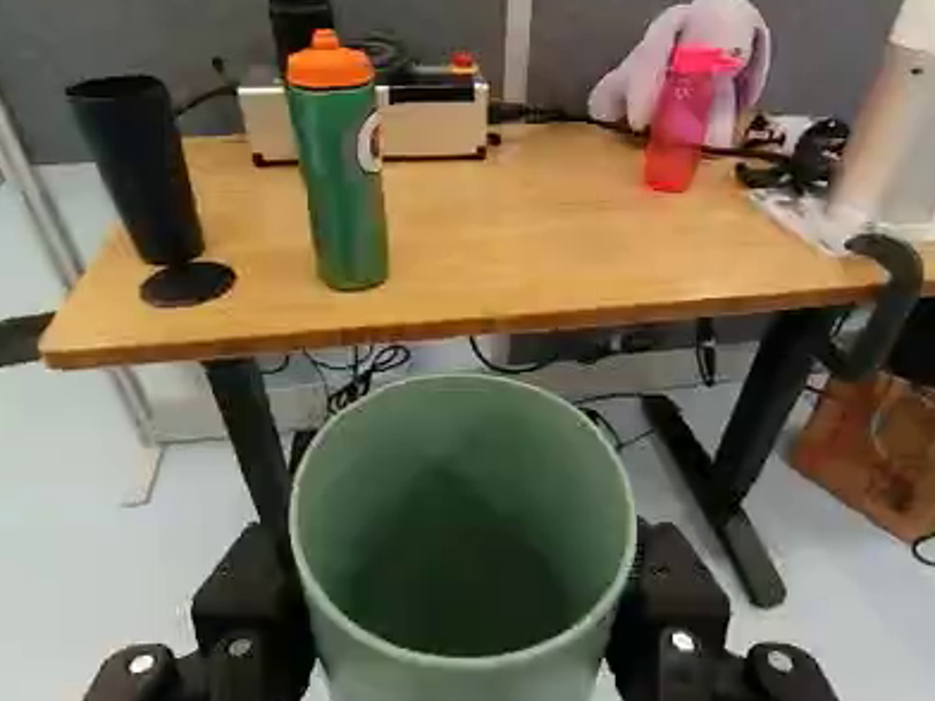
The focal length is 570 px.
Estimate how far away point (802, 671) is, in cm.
11.3
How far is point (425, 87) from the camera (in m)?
0.81
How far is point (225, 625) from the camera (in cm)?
11.9
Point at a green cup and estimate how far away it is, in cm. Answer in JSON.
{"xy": [461, 509], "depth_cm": 16.2}
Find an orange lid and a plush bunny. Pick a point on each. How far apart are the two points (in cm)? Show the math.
Orange lid: pixel (318, 67), depth: about 45.4 cm
Plush bunny: pixel (721, 20), depth: about 78.3 cm
Difference across the image: about 54.2 cm
Depth difference = 78.3 - 45.4 = 32.9 cm
Total distance = sqrt(difference across the image^2 + depth difference^2) = sqrt(54.2^2 + 32.9^2) = 63.4 cm
